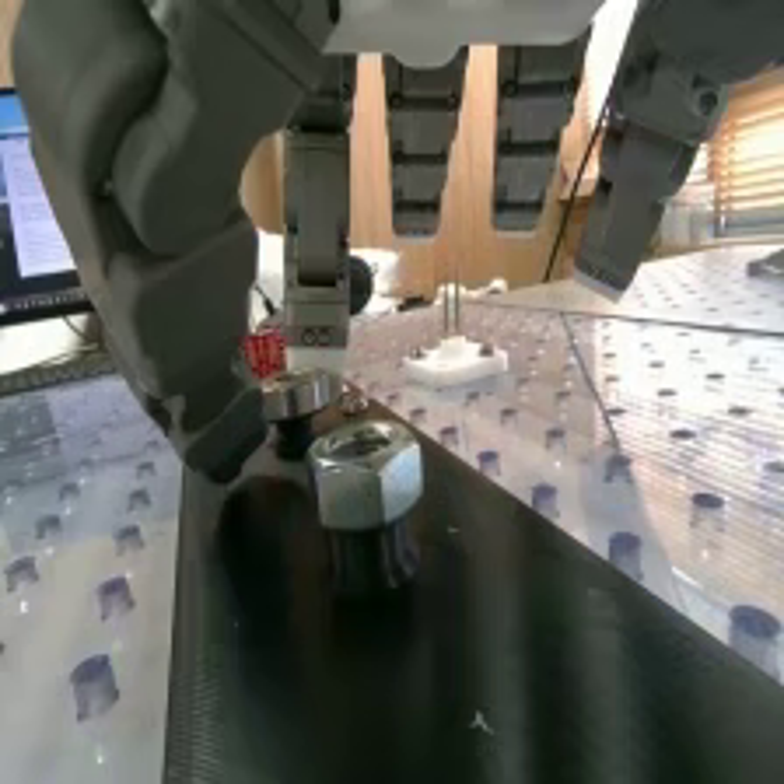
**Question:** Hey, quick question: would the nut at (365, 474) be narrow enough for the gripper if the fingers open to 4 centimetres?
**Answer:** yes

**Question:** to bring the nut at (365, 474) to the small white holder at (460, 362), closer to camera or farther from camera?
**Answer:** farther

